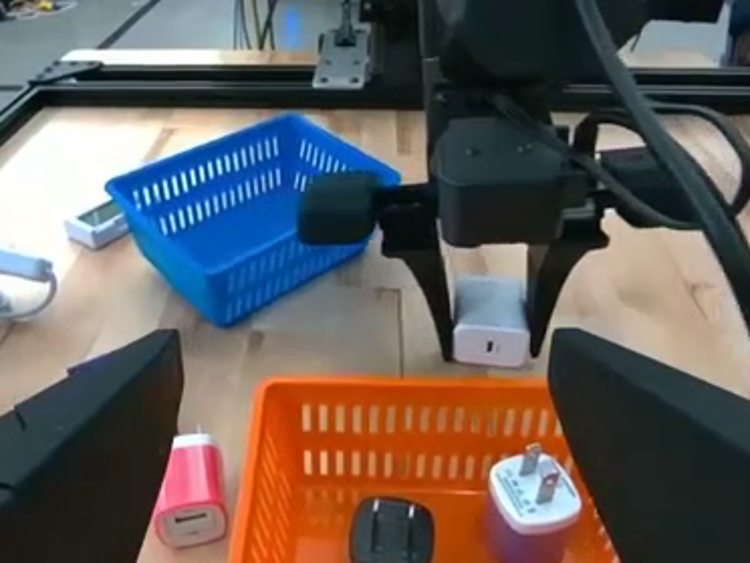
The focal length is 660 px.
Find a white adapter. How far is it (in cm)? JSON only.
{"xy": [490, 333], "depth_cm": 33.1}
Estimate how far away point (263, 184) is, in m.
0.490
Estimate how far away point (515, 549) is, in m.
0.244
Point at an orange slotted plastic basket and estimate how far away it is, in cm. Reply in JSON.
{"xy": [355, 436], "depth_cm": 26.9}
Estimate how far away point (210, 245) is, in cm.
45.2
